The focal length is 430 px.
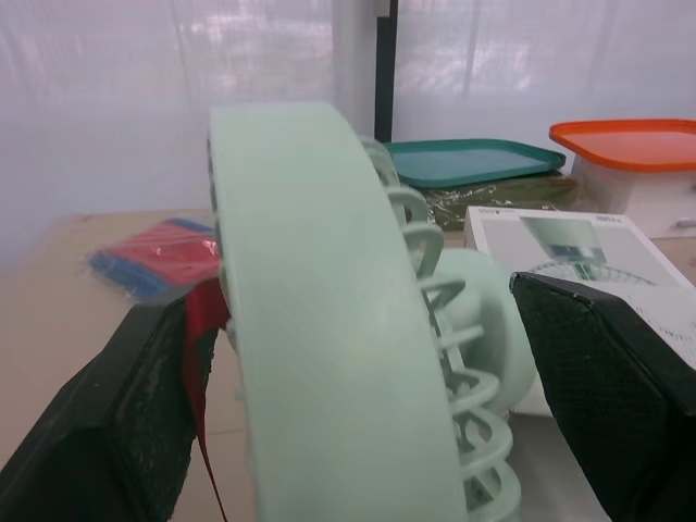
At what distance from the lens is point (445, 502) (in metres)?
0.060

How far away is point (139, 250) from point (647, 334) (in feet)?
1.424

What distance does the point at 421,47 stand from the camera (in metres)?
0.763

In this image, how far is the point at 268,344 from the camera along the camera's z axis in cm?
6.2

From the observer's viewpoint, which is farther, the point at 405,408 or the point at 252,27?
the point at 252,27

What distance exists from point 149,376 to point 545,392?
74 millimetres

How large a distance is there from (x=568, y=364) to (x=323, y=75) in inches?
30.00

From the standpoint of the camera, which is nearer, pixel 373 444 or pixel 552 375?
pixel 373 444

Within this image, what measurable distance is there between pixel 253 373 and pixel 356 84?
782mm

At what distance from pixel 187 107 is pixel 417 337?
790mm

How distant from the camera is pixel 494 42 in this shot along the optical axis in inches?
30.50

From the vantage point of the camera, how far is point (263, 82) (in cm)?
73.9

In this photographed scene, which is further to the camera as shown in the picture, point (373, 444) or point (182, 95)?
point (182, 95)

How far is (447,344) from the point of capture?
2.78 inches

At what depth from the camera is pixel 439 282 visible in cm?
7.0

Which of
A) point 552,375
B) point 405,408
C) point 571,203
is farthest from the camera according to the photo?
point 571,203

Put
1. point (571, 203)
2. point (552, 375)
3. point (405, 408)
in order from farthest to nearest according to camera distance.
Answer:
point (571, 203) → point (552, 375) → point (405, 408)

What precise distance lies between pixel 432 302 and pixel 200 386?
0.151ft

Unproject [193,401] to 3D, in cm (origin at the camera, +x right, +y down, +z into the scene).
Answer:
(-2.9, 2.5, 7.7)

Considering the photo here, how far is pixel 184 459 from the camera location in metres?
0.074

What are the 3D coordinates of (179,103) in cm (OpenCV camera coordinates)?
(-29.4, -27.9, 73.2)

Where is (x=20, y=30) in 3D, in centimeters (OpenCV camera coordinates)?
(-50.7, -36.1, 64.4)

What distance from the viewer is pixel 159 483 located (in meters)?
0.065
